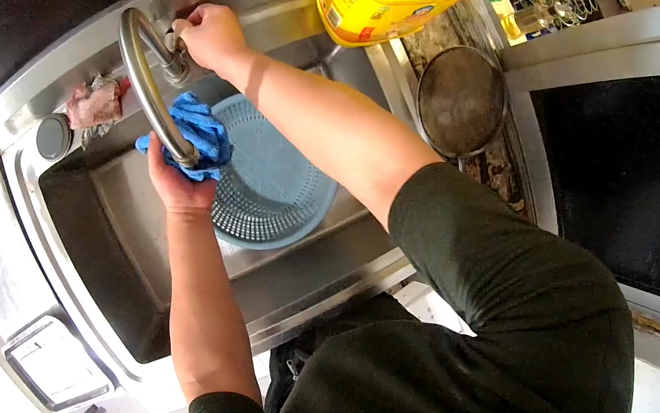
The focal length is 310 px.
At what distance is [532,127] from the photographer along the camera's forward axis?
0.518 m

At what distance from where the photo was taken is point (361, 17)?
13.95 inches

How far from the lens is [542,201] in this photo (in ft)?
1.899

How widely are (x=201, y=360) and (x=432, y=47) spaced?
2.068ft

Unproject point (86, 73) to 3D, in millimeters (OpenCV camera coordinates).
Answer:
(-381, -200, 340)

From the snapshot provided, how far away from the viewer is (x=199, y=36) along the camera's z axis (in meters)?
0.310

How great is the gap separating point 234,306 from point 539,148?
0.623m

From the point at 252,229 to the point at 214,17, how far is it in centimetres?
47.2

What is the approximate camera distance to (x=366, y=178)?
29.4cm

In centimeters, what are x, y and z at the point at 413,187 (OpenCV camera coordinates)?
(6.9, -1.5, 24.9)

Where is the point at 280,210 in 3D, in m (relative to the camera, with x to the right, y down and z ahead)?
(-0.121, 0.011, 0.748)

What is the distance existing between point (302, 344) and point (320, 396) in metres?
0.255

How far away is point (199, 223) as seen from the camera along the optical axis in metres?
0.362

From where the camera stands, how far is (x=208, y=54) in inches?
12.39

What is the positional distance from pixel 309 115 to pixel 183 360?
0.976 ft

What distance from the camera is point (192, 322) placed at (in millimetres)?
301

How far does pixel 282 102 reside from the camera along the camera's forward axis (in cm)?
30.8
